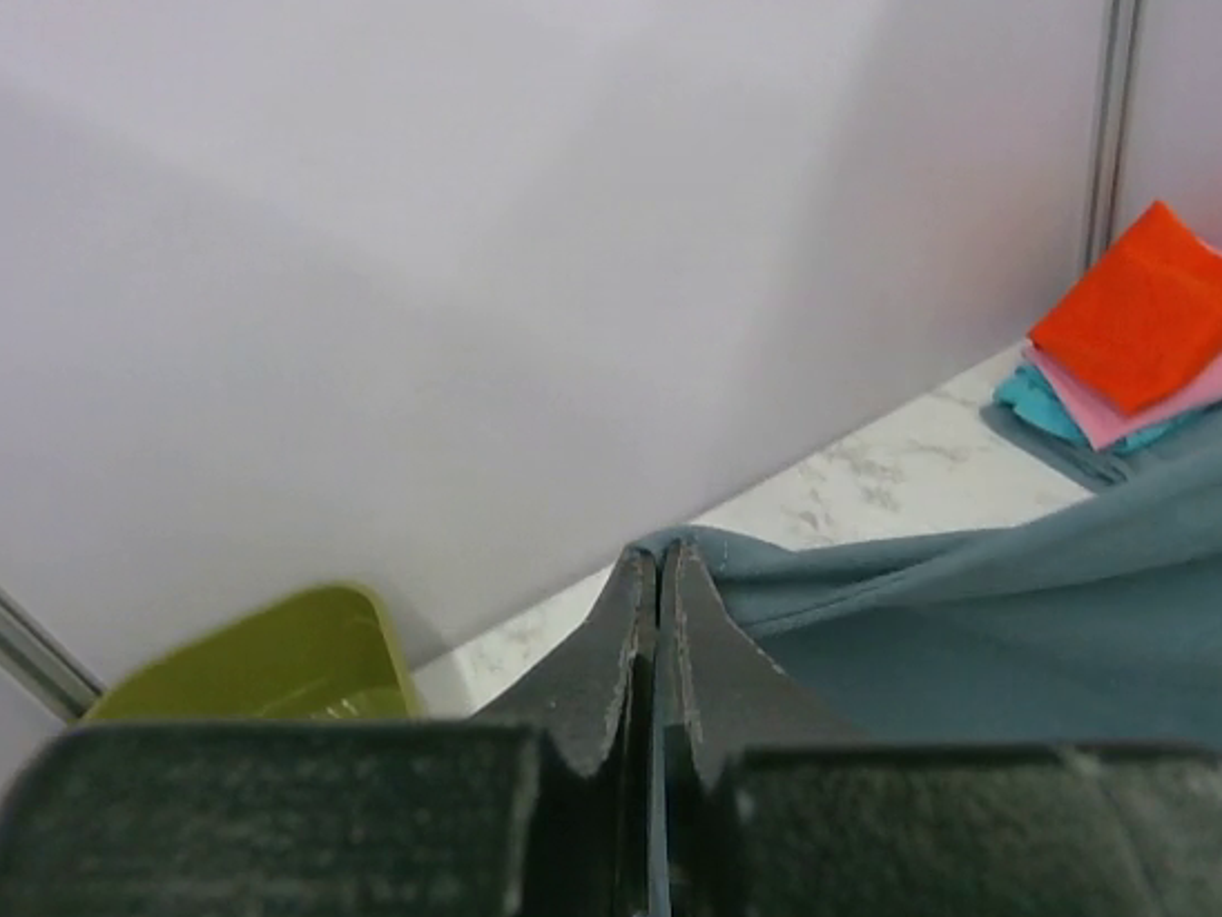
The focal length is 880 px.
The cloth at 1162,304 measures 7.6 inches across.
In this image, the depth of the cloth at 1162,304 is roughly 35.0 inches.
